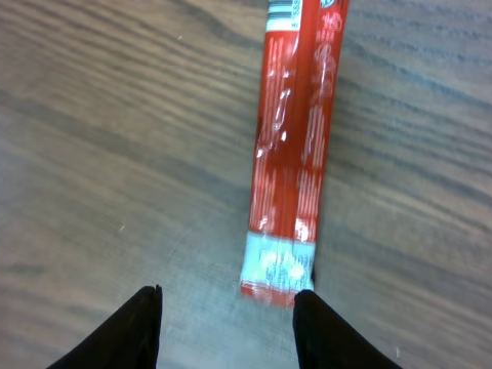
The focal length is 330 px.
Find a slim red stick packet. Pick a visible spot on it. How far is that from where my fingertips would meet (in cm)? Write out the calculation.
Where the fingertips would meet: pixel (229, 305), depth ~ 9.5 cm
Slim red stick packet: pixel (306, 21), depth ~ 12.5 cm
Ahead = object depth - fingertip depth = 12.5 - 9.5 = 3.0 cm
Right of the fingertips ~ 2.9 cm
Down from the fingertips ~ -9.6 cm
Straight-line distance = sqrt(ahead**2 + right**2 + down**2) = sqrt(3.0**2 + 2.9**2 + (-9.6)**2) = 10.5 cm
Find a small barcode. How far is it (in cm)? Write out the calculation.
Pixel: (284, 18)
Edge pixels: (268, 15), (300, 15)
Size in pixels = 300 - 268 = 32 px
Real size ~ 1.3 cm
Distance = focal length * real size / size in pixels = 330 * 1.3 / 32 = 13.4 cm
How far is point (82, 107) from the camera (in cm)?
16.7
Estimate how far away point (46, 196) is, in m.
0.183
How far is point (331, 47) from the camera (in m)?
0.126
